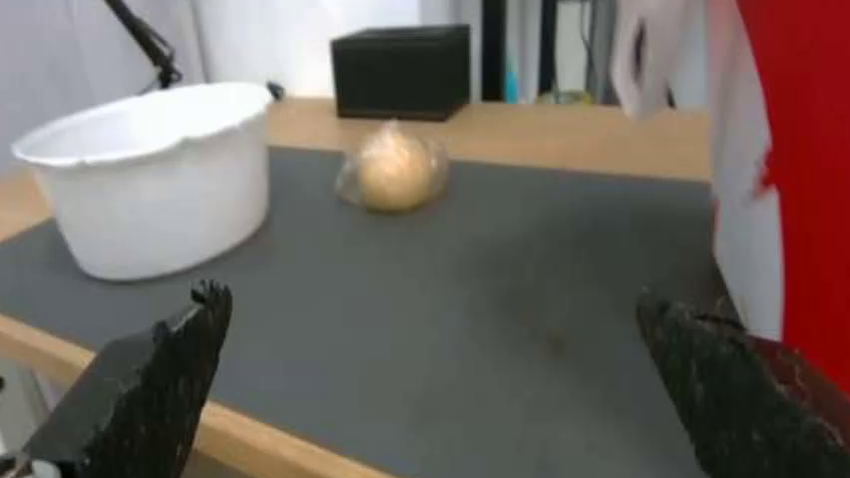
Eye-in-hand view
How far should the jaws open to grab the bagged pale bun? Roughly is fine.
~94 millimetres

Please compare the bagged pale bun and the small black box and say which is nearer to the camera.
The bagged pale bun

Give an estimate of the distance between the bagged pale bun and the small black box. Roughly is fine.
~309 millimetres

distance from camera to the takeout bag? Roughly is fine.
~171 millimetres

